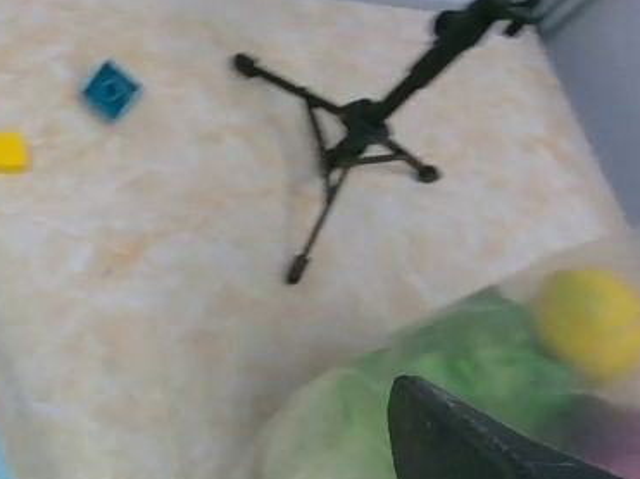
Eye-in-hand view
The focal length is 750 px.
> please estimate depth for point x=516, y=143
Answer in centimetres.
Approx. 77.4 centimetres
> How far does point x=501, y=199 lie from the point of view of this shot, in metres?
Approx. 0.722 metres
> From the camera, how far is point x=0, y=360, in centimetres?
Approx. 40.2 centimetres
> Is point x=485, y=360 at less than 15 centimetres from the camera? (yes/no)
No
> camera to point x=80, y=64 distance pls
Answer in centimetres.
Approx. 53.3 centimetres
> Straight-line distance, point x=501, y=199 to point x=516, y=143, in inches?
Approx. 3.1 inches
